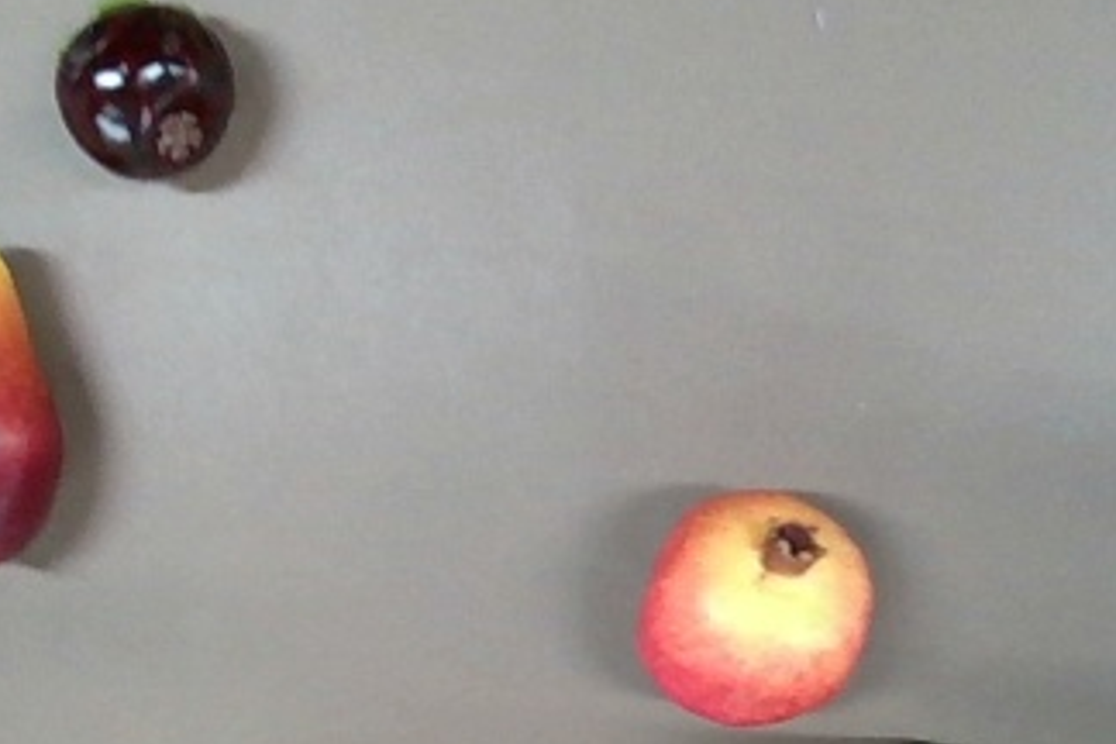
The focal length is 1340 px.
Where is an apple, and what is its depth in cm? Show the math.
Location: (759, 604)
Opposite edges: (719, 723), (795, 497)
Apparent size = √((795 - 719)² + (723 - 497)²) = 238 px
True size ≈ 7.7 cm
Depth = focal length × true size / apparent size = 1340 × 7.7 / 238 = 43.4 cm
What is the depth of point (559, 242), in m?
0.483
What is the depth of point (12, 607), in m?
0.536
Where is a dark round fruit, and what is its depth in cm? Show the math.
Location: (146, 77)
Opposite edges: (85, 28), (209, 152)
Apparent size = √((209 - 85)² + (152 - 28)²) = 175 px
True size ≈ 5.7 cm
Depth = focal length × true size / apparent size = 1340 × 5.7 / 175 = 43.6 cm
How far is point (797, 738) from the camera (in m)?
0.494
